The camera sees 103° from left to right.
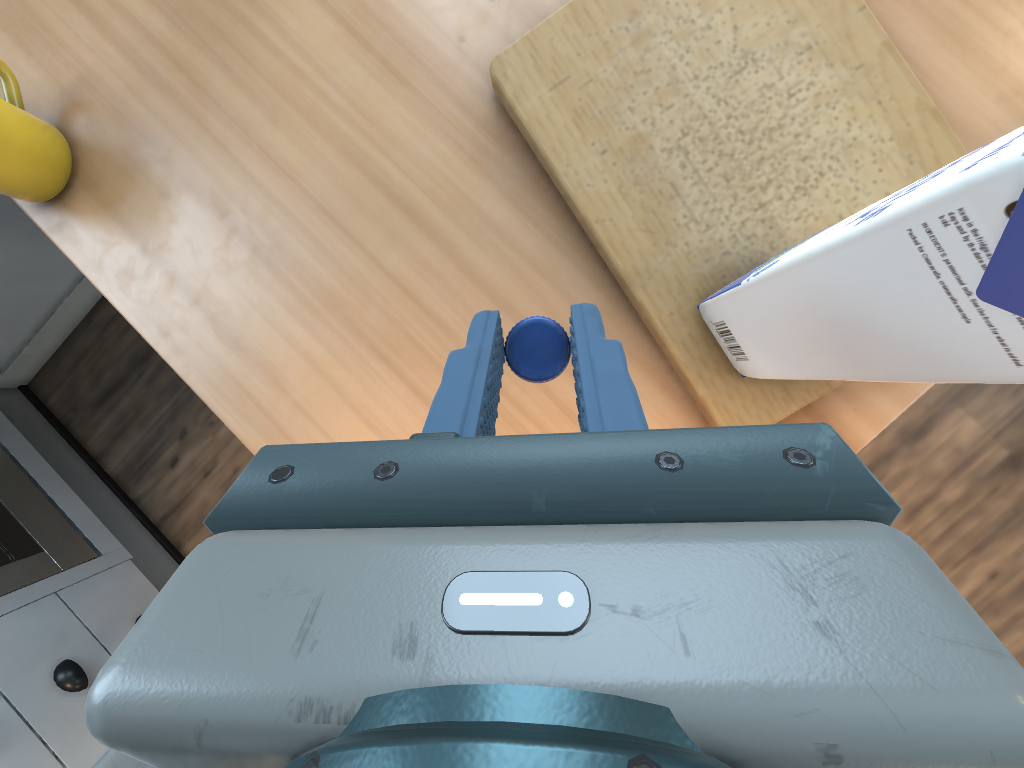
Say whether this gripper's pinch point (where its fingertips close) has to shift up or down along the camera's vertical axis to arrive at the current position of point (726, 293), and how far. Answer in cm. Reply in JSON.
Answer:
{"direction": "up", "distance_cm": 3.5}

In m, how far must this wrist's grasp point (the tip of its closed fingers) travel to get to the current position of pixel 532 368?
0.016

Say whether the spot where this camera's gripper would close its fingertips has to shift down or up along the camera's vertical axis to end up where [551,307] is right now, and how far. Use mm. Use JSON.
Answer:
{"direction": "up", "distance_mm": 43}

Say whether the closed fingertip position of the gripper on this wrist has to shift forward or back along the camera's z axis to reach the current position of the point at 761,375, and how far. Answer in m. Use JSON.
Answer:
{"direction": "forward", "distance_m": 0.114}

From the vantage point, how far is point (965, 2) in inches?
12.11

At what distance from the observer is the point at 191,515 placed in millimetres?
1366

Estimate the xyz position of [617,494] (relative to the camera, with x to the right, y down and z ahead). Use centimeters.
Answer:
(1.7, 1.8, 6.5)

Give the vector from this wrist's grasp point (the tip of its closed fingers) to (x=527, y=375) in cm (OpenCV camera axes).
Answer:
(-0.4, 1.8, -0.4)

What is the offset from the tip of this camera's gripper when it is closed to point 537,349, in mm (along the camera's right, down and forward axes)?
(0, 8, -4)

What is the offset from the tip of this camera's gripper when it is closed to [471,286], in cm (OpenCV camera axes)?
(-4.4, -6.2, 18.7)

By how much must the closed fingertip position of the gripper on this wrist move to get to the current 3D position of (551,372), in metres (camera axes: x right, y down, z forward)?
(0.006, 0.017, -0.004)

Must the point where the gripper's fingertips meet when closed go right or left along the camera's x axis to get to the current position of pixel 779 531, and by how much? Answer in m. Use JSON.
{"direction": "right", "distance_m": 0.028}

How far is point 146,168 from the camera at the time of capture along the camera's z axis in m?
0.375

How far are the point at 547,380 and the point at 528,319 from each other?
2.5cm

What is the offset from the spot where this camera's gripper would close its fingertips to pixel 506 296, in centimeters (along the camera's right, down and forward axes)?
(-1.4, -5.3, 18.4)

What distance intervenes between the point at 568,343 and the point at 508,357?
2.4 centimetres

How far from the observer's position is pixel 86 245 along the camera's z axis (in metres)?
0.382

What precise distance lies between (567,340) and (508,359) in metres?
0.024

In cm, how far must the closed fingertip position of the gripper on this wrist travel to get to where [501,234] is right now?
21.2

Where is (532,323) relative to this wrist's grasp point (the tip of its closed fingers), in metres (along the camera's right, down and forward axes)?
(-0.002, -0.002, -0.004)
